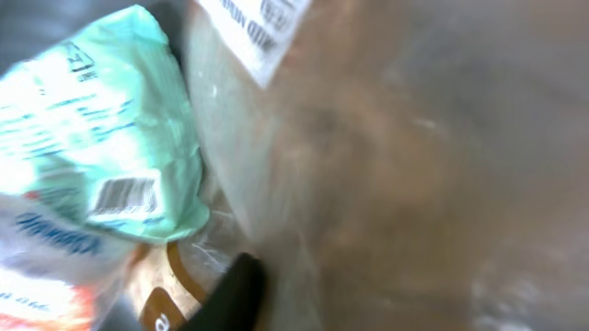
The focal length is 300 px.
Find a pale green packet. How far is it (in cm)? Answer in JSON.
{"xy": [101, 159], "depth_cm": 10.7}
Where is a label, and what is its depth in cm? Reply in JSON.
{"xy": [256, 23], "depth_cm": 9.3}
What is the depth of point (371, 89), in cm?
9.0
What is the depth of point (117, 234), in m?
0.109
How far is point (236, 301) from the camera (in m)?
0.065
